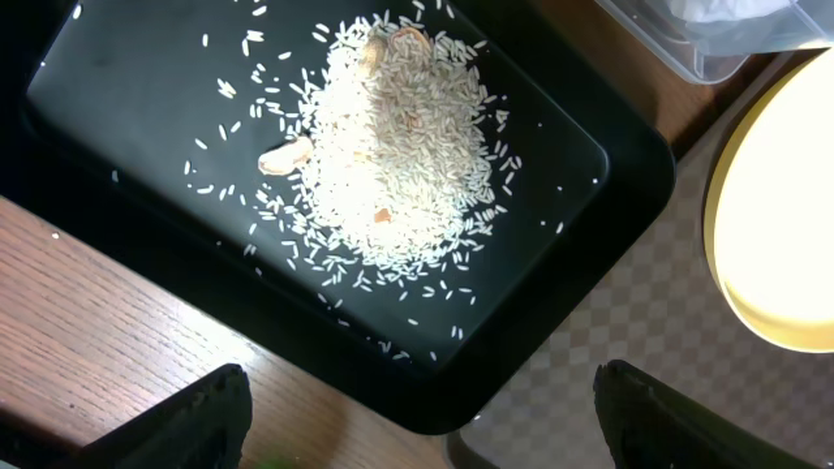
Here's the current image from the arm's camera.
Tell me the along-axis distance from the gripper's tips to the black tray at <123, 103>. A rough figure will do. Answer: 5 in forward.
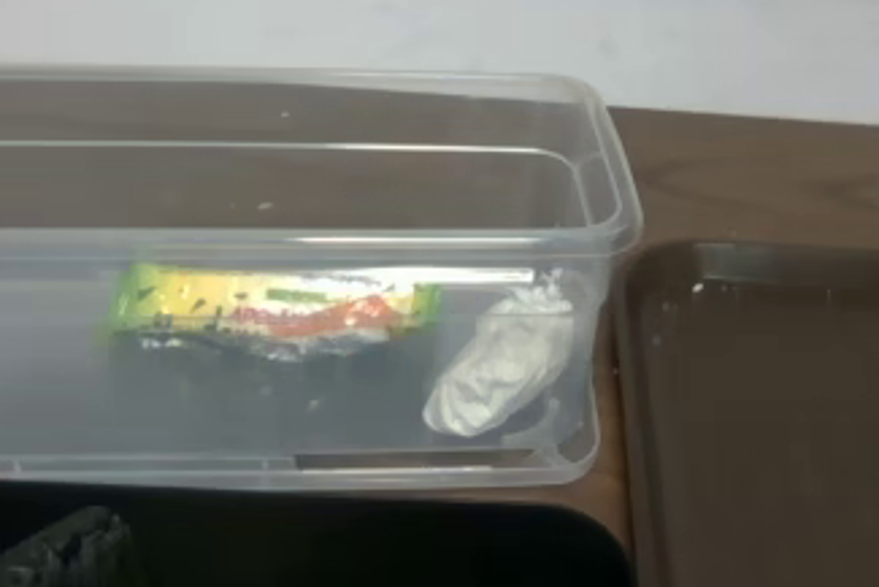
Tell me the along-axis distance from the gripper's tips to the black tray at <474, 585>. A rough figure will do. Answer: 5 in forward.
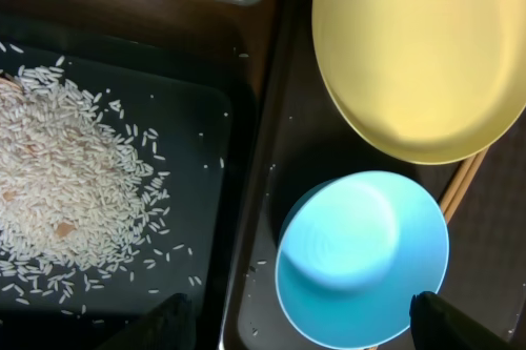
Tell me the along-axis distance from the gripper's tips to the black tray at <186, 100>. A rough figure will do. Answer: 6 in forward.
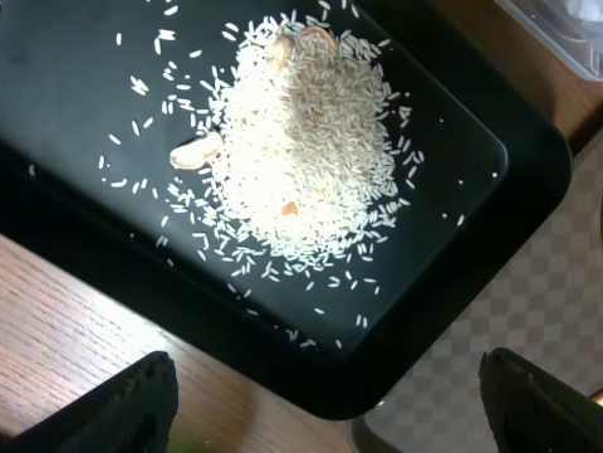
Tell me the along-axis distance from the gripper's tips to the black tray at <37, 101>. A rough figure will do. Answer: 5 in forward.
